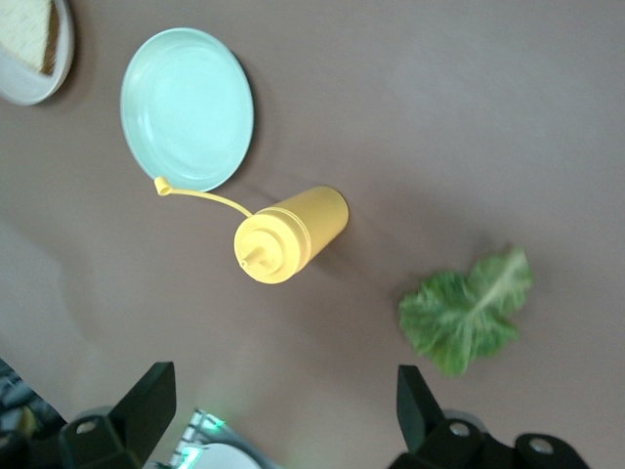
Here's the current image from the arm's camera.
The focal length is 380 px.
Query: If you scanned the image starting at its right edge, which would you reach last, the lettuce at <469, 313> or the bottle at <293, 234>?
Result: The bottle.
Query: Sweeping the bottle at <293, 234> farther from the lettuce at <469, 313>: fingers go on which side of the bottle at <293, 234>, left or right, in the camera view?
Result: Right.
